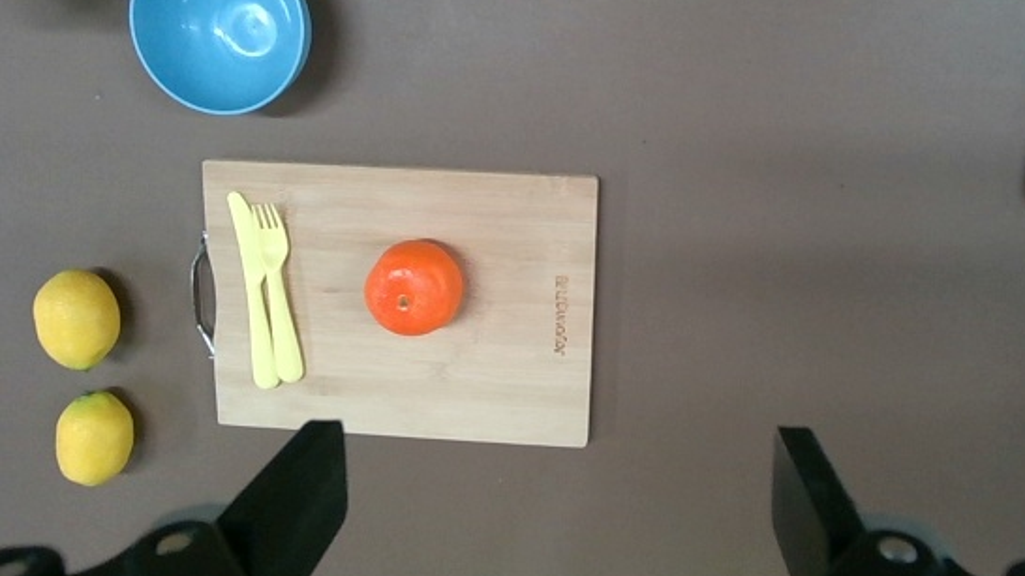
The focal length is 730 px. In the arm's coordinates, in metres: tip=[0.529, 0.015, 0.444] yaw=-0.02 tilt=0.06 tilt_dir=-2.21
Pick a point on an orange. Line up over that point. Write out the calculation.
Orange: at (415, 282)
Where the gripper would land: (612, 194)
Offset right in the image ≈ -0.150 m
Offset up in the image ≈ -0.057 m
Image right, in the arm's axes = (cos(yaw), sin(yaw)) = (cos(-0.02), sin(-0.02)) = (1.000, -0.020)
Image up, in the arm's axes = (-sin(yaw), cos(yaw)) = (0.020, 1.000)
Move = offset right × image right + offset up × image up = -0.150 × (1.000, -0.020) + (-0.057) × (0.020, 1.000) = (-0.151, -0.054) m
Target = tip + move = (0.529, 0.015) + (-0.151, -0.054) = (0.378, -0.039) m
Length of the move = √((-0.151)² + (-0.054)²) = 0.160 m
Lined up before moving (within 0.02 m)? 0.160 ≥ 0.02, so no
